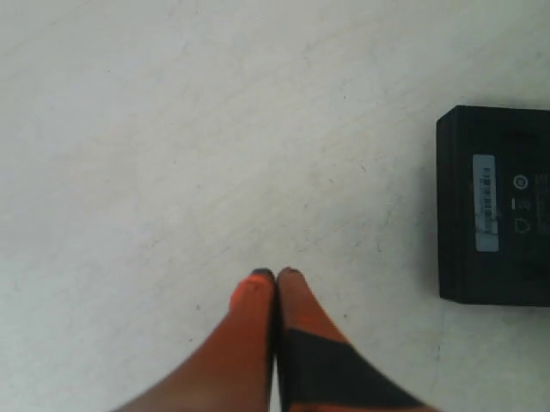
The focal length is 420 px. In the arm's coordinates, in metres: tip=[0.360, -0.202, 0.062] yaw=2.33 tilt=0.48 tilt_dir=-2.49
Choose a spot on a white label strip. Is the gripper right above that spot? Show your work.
White label strip: at (484, 162)
Where the gripper would land: (269, 277)
Gap right in the picture ≈ 0.085 m
Gap up in the picture ≈ 0.047 m
Picture right, in the arm's axes = (cos(yaw), sin(yaw)) = (cos(2.33), sin(2.33)) = (-0.688, 0.725)
Picture up, in the arm's axes = (-sin(yaw), cos(yaw)) = (-0.725, -0.688)
Move = gap right × picture right + gap up × picture up = 0.085 × (-0.688, 0.725) + 0.047 × (-0.725, -0.688) = (-0.093, 0.029) m
New position = tip + move = (0.360, -0.202) + (-0.093, 0.029) = (0.267, -0.173) m
Distance to move = √((-0.093)² + 0.029²) = 0.097 m
Lined up (within 0.02 m)? 0.097 ≥ 0.02, so no
